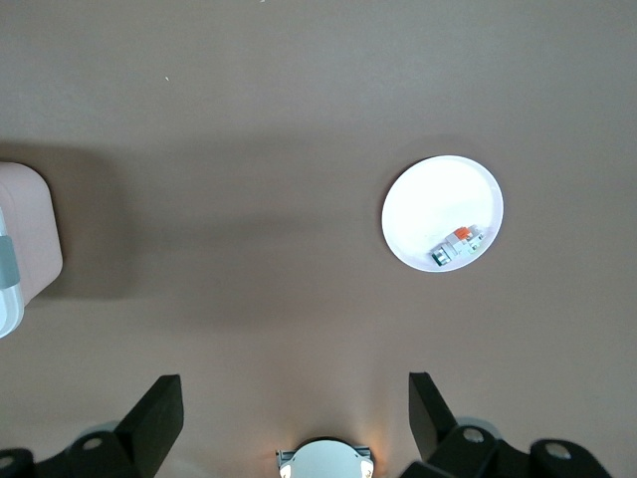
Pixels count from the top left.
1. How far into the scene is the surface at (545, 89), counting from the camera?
542 millimetres
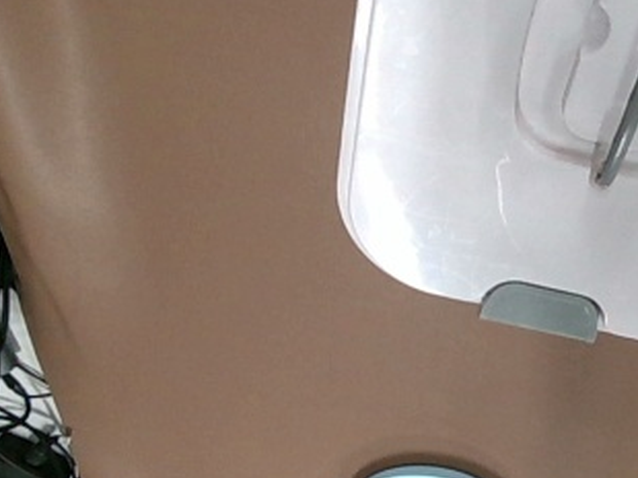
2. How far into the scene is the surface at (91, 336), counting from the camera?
748 millimetres
